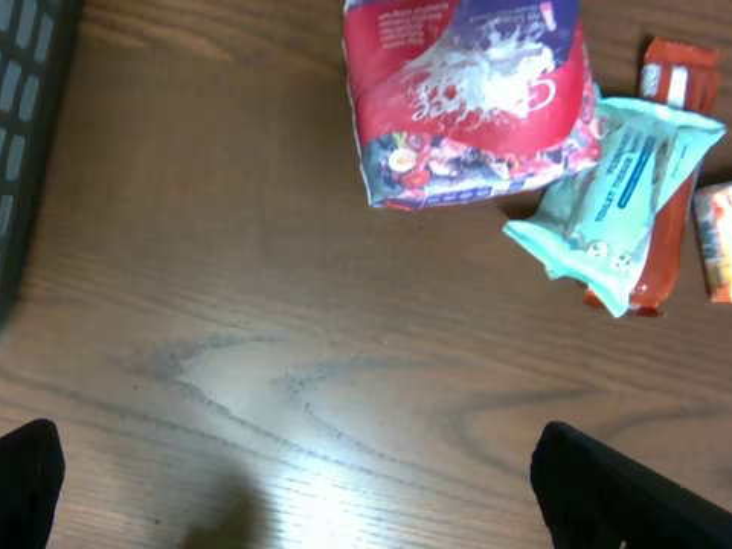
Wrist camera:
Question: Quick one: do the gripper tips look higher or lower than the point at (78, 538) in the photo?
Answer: The gripper tips are higher in the photo.

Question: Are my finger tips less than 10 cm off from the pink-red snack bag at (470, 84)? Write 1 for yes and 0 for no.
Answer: 0

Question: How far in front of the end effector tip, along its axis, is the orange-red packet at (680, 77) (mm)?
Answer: 257 mm forward.

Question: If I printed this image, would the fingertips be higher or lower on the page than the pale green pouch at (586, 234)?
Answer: The fingertips are lower in the image.

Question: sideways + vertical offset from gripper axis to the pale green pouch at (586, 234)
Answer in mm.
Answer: Move the gripper 169 mm right and 32 mm down.

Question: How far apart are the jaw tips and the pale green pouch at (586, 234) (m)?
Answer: roughly 0.261 m

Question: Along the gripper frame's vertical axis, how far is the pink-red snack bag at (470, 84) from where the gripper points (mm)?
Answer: Shift 47 mm up.

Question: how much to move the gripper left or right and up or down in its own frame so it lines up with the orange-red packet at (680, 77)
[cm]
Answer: Go 24.0 cm right and 4.9 cm up.

